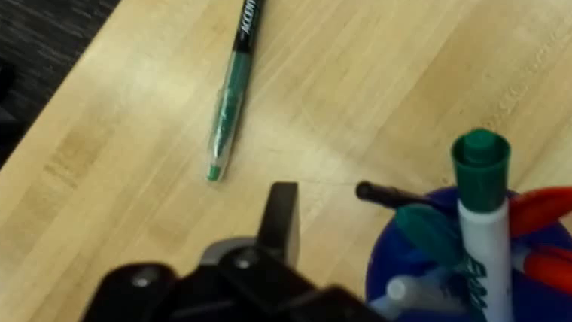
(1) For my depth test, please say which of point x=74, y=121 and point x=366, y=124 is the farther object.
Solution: point x=74, y=121
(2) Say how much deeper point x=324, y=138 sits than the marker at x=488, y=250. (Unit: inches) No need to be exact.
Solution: 6 in
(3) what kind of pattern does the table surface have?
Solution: Light wood grain
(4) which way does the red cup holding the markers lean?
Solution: The cup holding the markers is blue, not red, and its lean isn't clear from this view.
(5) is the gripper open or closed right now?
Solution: Can't tell, only part of it shows
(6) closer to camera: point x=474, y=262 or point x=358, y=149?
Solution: point x=474, y=262
